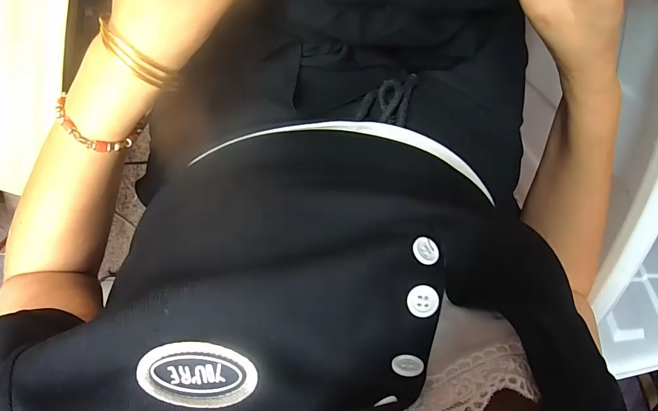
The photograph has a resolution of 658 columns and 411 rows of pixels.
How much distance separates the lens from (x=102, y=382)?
11.0cm

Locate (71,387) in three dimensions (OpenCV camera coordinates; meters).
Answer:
(-0.085, 0.062, 0.104)

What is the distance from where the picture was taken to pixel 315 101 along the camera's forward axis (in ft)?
0.884

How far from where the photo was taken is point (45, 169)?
8.16 inches

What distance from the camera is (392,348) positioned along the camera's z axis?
14.6 centimetres

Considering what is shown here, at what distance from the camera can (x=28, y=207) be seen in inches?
8.23

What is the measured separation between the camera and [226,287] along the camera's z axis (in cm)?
14.0

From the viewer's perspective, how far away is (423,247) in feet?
0.564

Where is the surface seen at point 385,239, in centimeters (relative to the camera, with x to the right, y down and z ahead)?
(2.4, 1.4, 16.9)

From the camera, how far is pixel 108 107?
189mm

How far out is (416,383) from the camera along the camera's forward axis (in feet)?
0.446
